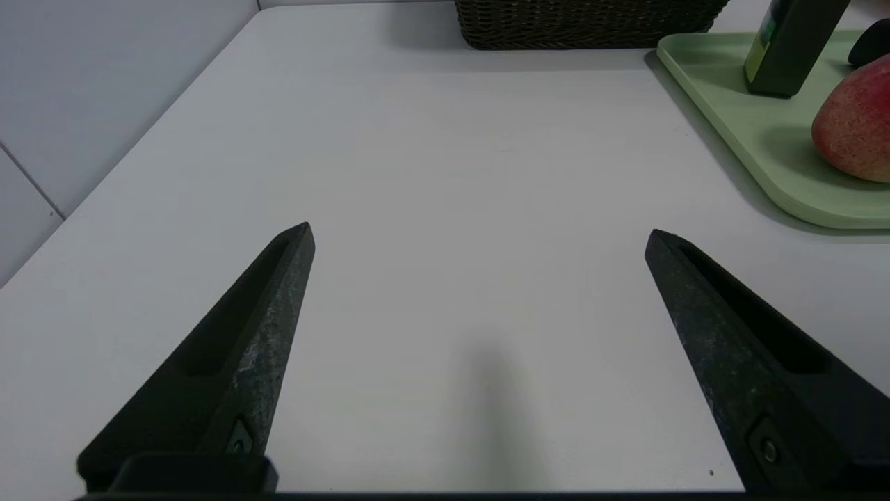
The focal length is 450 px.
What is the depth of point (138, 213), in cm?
27.6
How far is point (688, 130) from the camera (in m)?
0.32
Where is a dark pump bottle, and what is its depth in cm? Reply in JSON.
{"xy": [795, 32], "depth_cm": 31.5}
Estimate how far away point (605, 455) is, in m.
0.17
